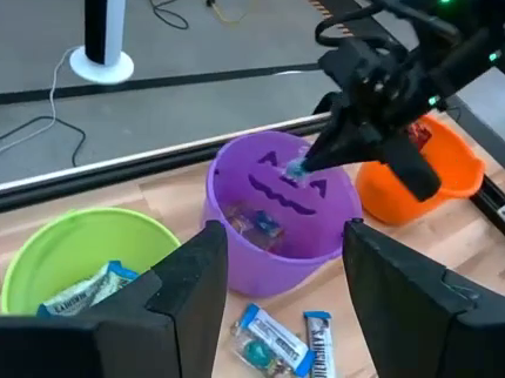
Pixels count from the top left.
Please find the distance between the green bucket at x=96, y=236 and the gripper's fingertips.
0.310 m
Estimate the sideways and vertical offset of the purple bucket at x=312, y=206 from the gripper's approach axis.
right by 0.069 m, then down by 0.161 m
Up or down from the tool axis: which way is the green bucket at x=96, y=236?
down
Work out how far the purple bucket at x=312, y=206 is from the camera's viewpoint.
0.505 m
